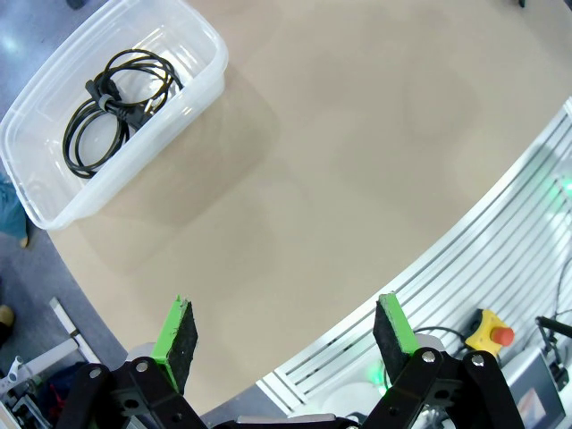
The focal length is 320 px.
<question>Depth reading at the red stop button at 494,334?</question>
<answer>Roughly 51.2 centimeters</answer>
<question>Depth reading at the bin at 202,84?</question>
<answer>Roughly 33.3 centimeters</answer>
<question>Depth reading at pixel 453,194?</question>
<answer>Roughly 43.8 centimeters</answer>
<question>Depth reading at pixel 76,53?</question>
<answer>Roughly 34.9 centimeters</answer>
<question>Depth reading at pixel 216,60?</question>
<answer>Roughly 32.6 centimeters</answer>
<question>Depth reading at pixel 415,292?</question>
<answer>Roughly 58.1 centimeters</answer>
